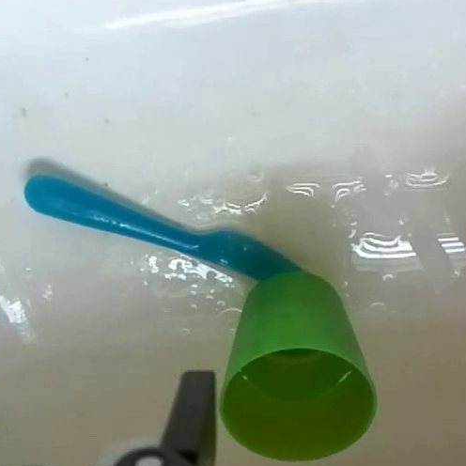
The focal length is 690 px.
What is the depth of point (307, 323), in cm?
32.8
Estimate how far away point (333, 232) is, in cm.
37.6
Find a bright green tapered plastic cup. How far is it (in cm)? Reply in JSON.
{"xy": [297, 396], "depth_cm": 37.7}
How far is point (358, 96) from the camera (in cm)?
33.4
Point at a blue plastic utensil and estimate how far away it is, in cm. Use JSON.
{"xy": [63, 199], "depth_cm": 36.0}
